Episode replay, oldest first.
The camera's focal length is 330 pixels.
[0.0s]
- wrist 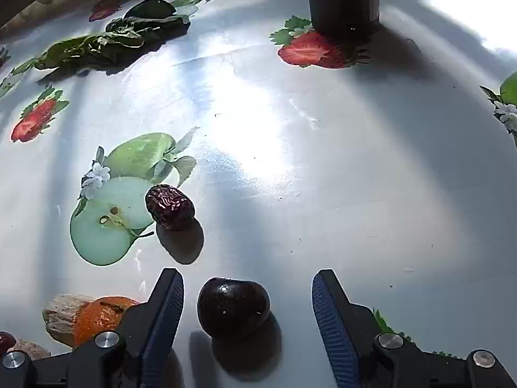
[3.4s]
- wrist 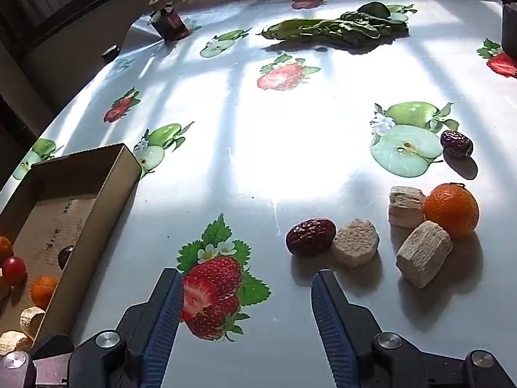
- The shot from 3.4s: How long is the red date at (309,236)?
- Roughly 32 mm.
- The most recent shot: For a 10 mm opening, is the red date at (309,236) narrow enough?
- no
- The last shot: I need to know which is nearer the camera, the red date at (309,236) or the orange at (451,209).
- That would be the orange.
